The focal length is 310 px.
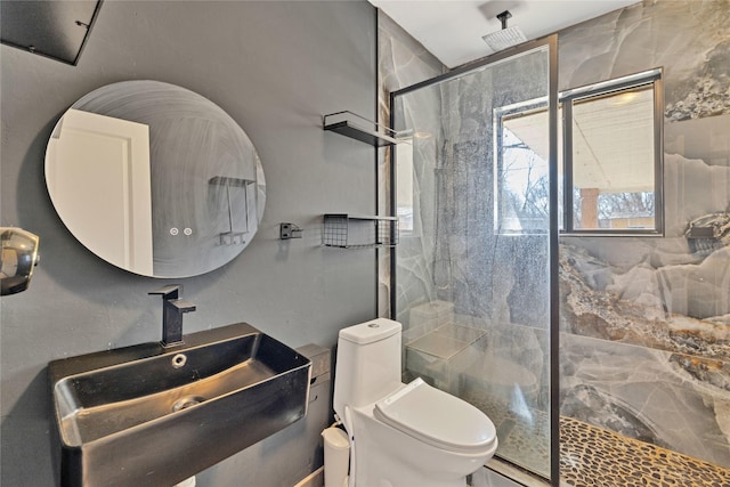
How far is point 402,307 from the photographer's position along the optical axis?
84.5 inches

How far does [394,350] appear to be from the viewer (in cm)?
172

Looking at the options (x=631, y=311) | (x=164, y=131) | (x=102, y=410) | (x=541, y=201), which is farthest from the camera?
(x=631, y=311)

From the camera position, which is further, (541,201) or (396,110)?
(396,110)

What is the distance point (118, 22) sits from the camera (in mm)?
1030

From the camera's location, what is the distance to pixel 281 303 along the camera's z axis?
4.87 feet

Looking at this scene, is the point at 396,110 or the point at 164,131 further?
the point at 396,110

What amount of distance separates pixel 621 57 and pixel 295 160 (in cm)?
225

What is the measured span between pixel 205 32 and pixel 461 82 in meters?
1.41

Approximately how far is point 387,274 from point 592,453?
1.66 m

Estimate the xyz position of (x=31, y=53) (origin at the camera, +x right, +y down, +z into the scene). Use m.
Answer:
(-0.95, -0.54, 0.89)

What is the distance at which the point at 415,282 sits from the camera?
2182 millimetres

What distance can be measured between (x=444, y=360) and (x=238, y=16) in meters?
2.10

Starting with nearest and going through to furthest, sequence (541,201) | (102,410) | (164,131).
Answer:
(102,410)
(164,131)
(541,201)

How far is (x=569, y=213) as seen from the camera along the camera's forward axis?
230cm

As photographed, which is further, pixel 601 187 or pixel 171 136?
pixel 601 187

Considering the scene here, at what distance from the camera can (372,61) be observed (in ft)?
6.56

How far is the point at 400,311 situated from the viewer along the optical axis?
214 centimetres

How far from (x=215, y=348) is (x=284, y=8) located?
5.13ft

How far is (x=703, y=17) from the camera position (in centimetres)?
181

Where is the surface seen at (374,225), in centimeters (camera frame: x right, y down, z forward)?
(6, -12, 202)

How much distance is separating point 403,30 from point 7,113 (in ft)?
7.22

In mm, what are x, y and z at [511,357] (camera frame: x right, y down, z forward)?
(826, 643, 1758)
